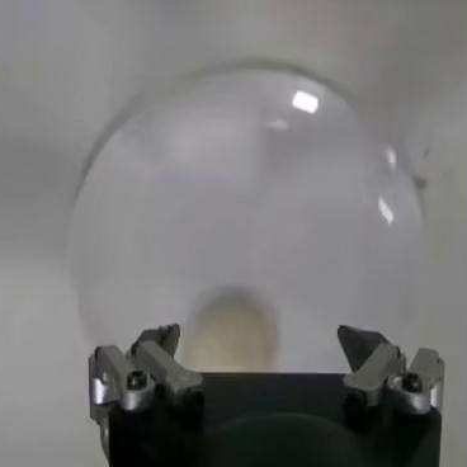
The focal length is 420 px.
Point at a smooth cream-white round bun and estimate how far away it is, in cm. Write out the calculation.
Position in the image: (231, 339)
Edges: (190, 331), (277, 331)
Size in pixels = 277 - 190 = 87 px
Actual size ≈ 8.0 cm
Distance from the camera = focal length · actual size / size in pixels = 420 · 8.0 / 87 = 38.6 cm
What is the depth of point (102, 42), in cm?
37.2
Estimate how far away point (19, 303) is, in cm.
35.9
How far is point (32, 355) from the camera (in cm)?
35.9
